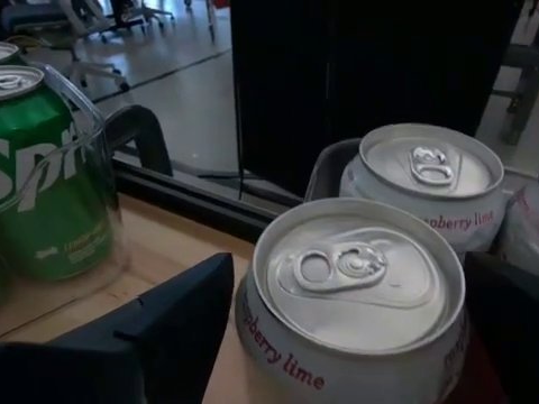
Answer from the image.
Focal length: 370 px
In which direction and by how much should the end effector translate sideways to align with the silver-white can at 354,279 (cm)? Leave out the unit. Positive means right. 0.2
